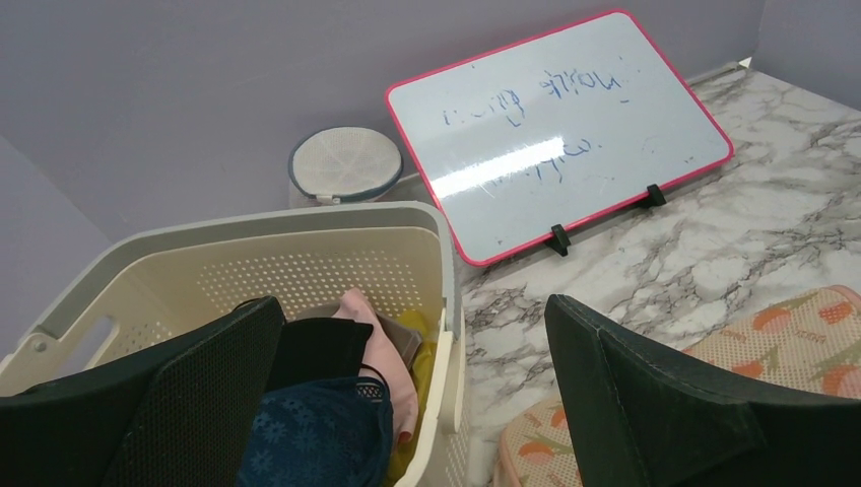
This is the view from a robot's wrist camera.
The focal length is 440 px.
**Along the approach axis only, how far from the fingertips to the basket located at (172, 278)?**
around 8 inches

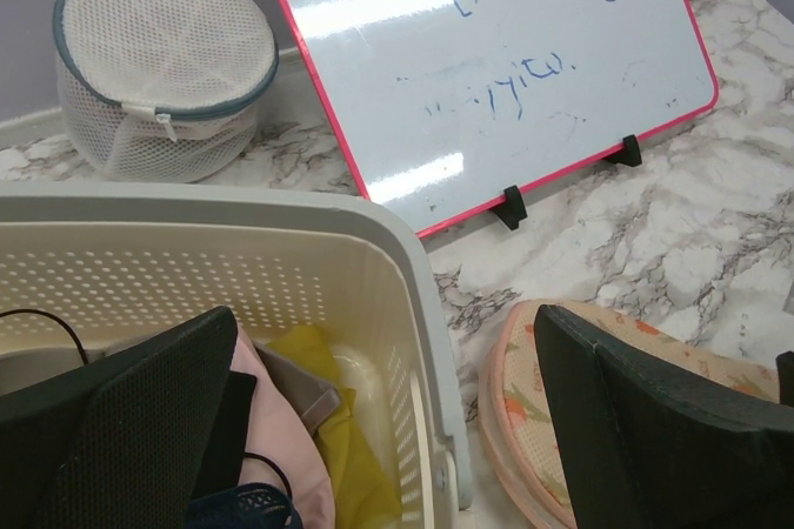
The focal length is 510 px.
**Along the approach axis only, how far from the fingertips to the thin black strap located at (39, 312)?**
around 4 inches

